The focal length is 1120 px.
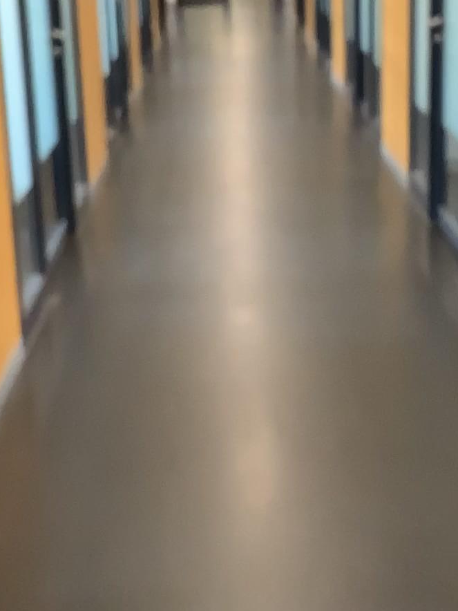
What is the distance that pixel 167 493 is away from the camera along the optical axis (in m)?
3.19

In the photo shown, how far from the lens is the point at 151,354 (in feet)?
13.6

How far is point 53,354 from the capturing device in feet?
13.7

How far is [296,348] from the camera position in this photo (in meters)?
4.12

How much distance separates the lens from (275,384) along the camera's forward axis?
3.83 metres

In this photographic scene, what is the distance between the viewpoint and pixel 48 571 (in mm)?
2866

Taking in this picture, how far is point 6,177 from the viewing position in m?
4.02

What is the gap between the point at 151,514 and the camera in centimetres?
309

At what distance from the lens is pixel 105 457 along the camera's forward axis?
3404mm
